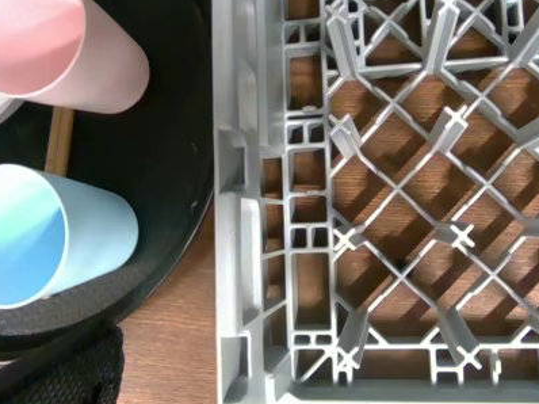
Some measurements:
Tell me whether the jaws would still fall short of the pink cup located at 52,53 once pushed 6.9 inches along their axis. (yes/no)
Yes.

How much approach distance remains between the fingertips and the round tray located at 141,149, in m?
0.225 metres in the pointing direction.

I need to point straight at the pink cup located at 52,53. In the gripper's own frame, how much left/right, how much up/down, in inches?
It's 7.3 inches left and 1.1 inches up in the gripper's frame.

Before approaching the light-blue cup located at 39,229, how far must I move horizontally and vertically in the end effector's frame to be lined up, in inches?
Move 7.6 inches left and 3.1 inches down.

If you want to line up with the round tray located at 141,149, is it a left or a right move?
Left, as far as I can tell.

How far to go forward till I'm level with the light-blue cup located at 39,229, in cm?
Something like 17.7 centimetres.

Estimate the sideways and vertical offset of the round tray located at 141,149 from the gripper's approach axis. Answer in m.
Go 0.137 metres left and 0.039 metres down.

